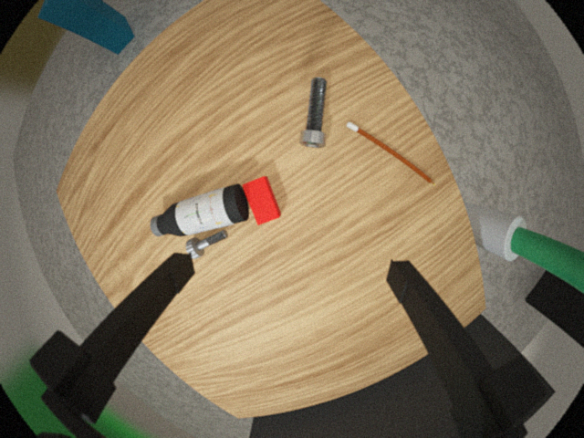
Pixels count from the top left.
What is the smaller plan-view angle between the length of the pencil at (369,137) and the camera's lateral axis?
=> approx. 28 deg
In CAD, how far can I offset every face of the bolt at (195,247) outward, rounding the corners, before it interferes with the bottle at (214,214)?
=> approx. 0.7 cm
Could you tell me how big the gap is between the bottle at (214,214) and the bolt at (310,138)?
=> approx. 8.6 cm
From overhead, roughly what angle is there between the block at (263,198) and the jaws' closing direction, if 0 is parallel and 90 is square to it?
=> approx. 69 deg
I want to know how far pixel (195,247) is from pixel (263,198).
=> approx. 11.7 cm
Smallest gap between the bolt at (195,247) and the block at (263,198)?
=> approx. 4.6 cm
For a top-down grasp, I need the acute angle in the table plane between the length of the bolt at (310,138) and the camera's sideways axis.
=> approx. 83 deg
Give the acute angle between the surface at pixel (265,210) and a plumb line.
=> approx. 90 deg
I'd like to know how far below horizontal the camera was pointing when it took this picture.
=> approx. 78 deg
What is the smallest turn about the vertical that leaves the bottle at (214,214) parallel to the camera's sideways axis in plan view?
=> approx. 14 deg
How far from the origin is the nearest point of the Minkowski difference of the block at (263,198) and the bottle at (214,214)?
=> approx. 0.5 cm
